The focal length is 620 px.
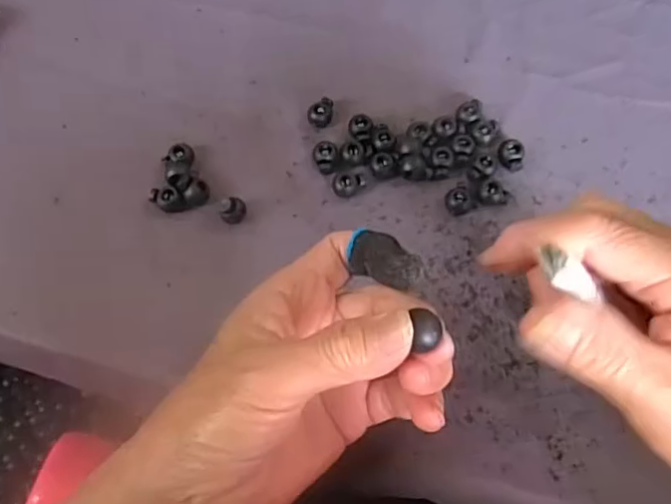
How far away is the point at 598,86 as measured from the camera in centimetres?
42.1

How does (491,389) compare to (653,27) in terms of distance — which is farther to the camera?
(653,27)

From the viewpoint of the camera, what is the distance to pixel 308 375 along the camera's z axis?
0.217 metres

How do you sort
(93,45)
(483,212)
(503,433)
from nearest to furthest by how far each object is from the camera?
(503,433) → (483,212) → (93,45)

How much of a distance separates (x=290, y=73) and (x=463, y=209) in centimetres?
14.8

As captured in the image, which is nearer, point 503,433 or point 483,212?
point 503,433

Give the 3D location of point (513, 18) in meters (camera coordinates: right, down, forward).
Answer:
(0.126, -0.165, 0.437)

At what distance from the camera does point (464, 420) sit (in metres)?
0.325

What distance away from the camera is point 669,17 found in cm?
44.6

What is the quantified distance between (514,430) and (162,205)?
228 mm

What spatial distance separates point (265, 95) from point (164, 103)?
0.066 metres

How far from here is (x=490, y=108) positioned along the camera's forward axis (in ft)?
1.317

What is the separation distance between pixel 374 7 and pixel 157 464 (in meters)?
0.338

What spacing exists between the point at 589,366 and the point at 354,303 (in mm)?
95

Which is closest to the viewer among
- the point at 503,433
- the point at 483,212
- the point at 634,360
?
the point at 634,360

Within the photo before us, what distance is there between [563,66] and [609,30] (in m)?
0.052

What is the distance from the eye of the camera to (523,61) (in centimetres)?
41.9

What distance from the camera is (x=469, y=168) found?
1.235ft

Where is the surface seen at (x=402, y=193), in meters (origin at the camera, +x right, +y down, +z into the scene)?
(0.040, -0.036, 0.378)

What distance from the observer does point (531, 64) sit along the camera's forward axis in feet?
1.376

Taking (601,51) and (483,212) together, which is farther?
(601,51)

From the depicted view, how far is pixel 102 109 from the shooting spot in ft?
1.301

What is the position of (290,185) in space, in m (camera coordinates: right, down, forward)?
(-0.028, -0.041, 0.379)
